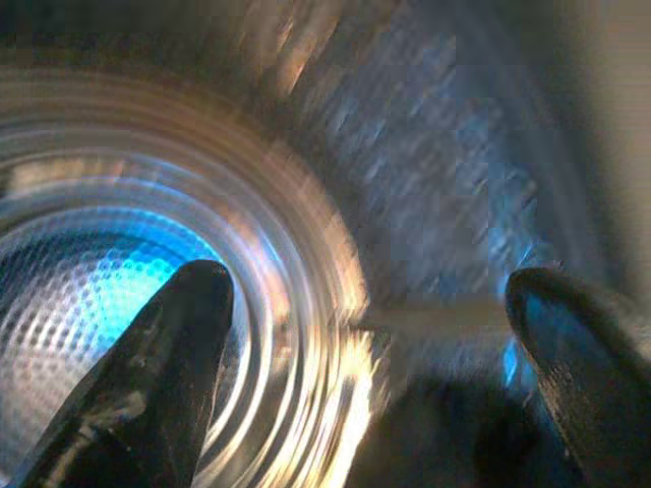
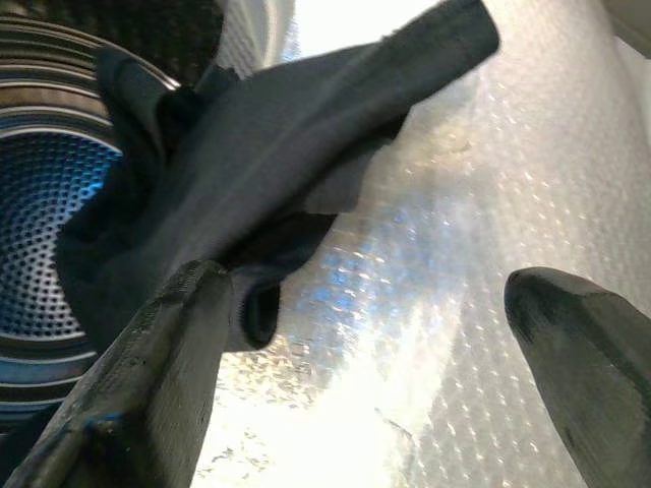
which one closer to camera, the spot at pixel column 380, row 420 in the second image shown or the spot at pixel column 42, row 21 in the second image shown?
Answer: Comparing the spot at pixel column 380, row 420 in the second image shown and the spot at pixel column 42, row 21 in the second image shown, the smaller distance from the camera belongs to the spot at pixel column 380, row 420 in the second image shown.
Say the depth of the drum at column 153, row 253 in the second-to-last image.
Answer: Relative to the camera, the drum at column 153, row 253 in the second-to-last image sits at a depth of 50.0 centimeters.
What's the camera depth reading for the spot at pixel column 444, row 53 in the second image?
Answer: From the lens, the spot at pixel column 444, row 53 in the second image is about 13.8 centimeters away.
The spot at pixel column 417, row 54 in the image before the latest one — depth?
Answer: The spot at pixel column 417, row 54 in the image before the latest one sits 37.4 centimeters from the camera.
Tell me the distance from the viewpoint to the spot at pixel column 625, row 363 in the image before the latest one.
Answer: The camera's distance to the spot at pixel column 625, row 363 in the image before the latest one comes out to 6.3 centimeters.
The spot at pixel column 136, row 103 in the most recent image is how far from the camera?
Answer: From where the picture was taken, the spot at pixel column 136, row 103 in the most recent image is about 23.4 centimeters away.
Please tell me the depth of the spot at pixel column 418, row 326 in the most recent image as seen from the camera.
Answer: The distance between the lens and the spot at pixel column 418, row 326 in the most recent image is 18.4 centimeters.
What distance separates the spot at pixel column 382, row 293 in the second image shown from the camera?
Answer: The image puts the spot at pixel column 382, row 293 in the second image shown at a depth of 18.7 centimeters.
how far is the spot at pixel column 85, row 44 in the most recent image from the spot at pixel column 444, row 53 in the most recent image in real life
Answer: A straight line from the spot at pixel column 444, row 53 in the most recent image to the spot at pixel column 85, row 44 in the most recent image would be 63.6 centimeters long.
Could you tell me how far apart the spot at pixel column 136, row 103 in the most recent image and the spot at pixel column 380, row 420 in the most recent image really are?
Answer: The spot at pixel column 136, row 103 in the most recent image and the spot at pixel column 380, row 420 in the most recent image are 21.2 centimeters apart.
